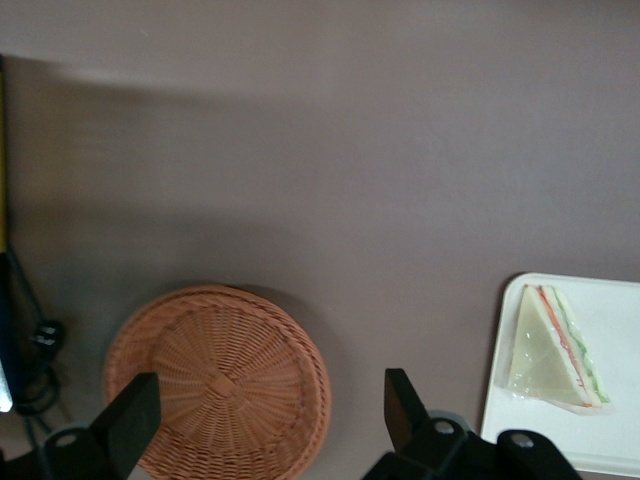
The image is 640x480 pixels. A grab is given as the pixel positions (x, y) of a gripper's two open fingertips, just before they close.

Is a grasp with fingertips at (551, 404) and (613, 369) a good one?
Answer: Yes

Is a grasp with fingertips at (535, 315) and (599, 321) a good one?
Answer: No

